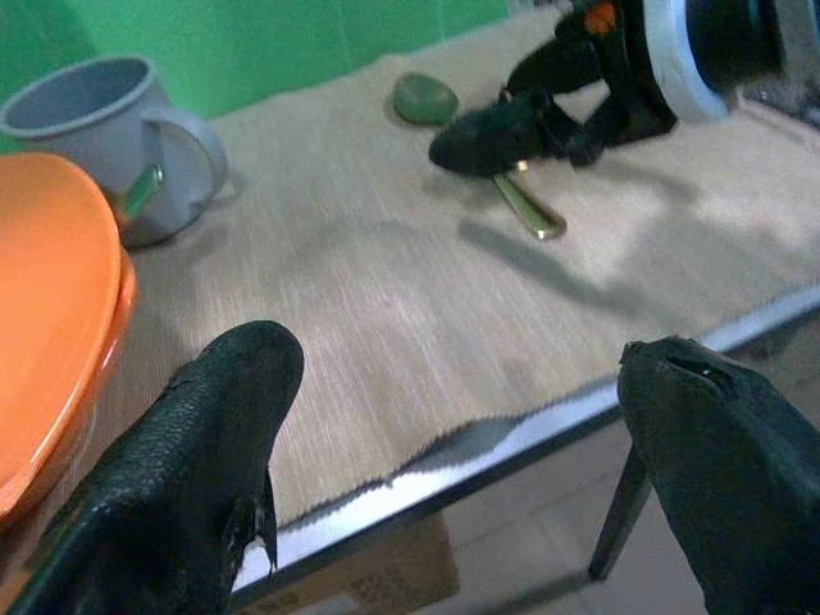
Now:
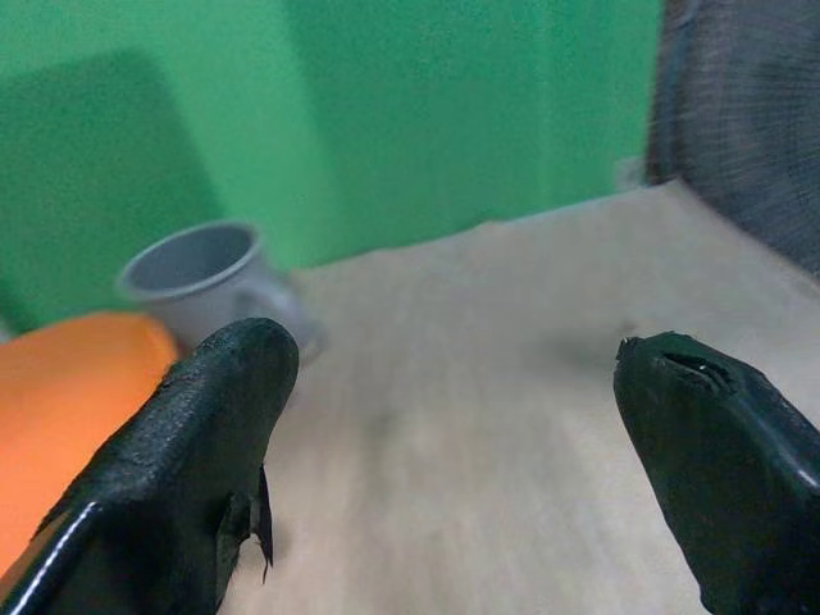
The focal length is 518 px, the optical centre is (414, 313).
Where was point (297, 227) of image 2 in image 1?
[188, 71]
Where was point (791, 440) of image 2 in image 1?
on the gripper
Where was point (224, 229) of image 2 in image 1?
[109, 64]
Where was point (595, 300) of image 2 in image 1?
hidden
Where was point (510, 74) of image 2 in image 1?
out of view
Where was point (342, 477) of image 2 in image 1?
[285, 289]
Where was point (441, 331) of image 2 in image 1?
[358, 158]
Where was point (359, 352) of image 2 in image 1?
[279, 187]
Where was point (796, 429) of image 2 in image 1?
on the gripper
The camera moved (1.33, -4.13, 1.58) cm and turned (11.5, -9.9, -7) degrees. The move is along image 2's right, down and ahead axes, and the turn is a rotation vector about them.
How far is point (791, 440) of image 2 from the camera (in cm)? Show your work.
In image 1: it moves with the camera, so can't triangulate
Depth ≈ 6.2 cm
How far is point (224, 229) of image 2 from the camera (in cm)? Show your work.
In image 1: (109, 64)
Lens distortion: small
Without the rotation = (109, 64) rotated by (-11.5, 9.9, 7) degrees = (257, 170)
Parallax in y = 170 - 229 = -59 px
Pixels from centre = 170 - 313 = -143 px
Depth = (focal length * move down - pixels from centre * move ahead) / parallax = (518 * (-4.13) - (-143) * 1.58) / (-59) = (-2139.34 - (-225.94)) / (-59) = -1913.4 / (-59) = 32.4 cm
